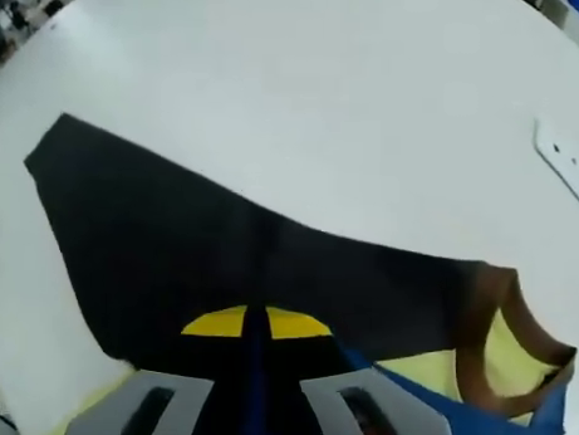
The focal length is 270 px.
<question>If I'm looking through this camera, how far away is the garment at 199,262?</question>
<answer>about 5.9 inches</answer>
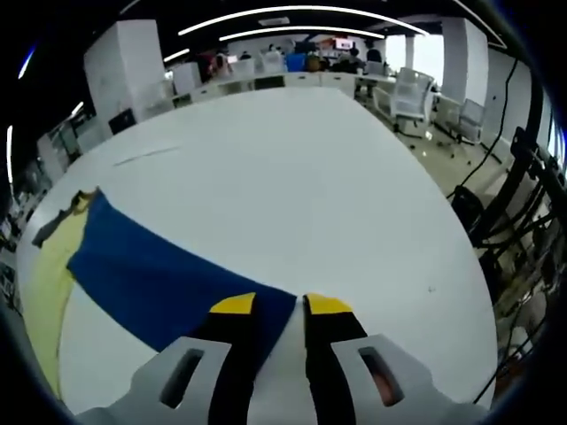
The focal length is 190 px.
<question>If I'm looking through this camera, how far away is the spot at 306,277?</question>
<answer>about 5.3 inches</answer>
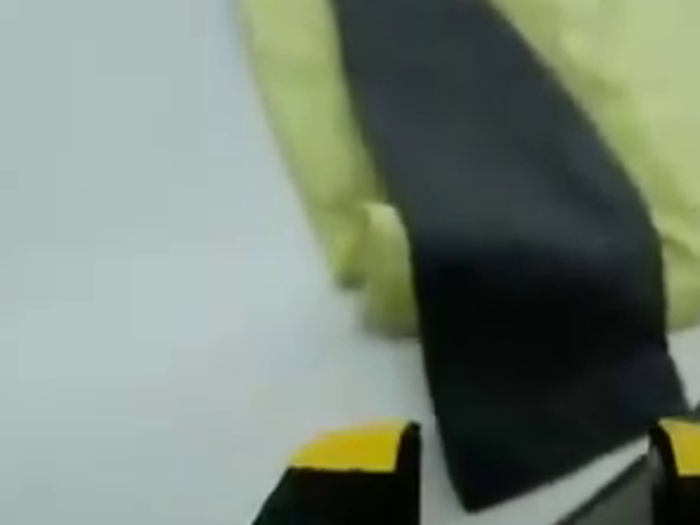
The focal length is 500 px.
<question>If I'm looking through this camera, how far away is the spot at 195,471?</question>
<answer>about 5.1 inches</answer>
